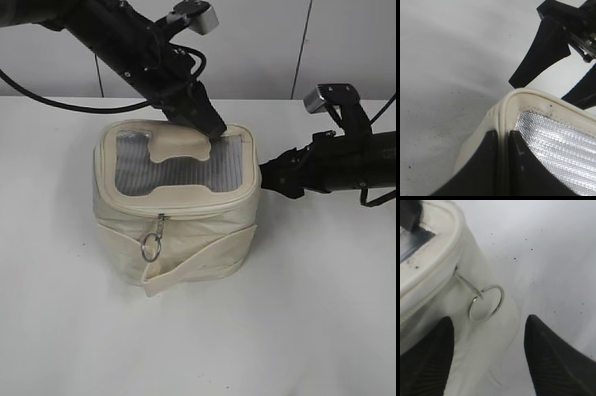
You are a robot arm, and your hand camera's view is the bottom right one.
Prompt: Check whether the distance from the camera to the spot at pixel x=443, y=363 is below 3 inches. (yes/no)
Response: no

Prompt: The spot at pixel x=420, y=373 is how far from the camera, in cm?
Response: 6.8 centimetres

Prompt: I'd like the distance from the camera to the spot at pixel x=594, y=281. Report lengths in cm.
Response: 19.8 centimetres

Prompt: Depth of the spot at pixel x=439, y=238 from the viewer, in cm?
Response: 9.9 centimetres

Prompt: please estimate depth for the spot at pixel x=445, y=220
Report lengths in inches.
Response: 4.1 inches

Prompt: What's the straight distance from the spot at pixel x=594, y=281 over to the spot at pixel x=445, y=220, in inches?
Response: 6.1 inches

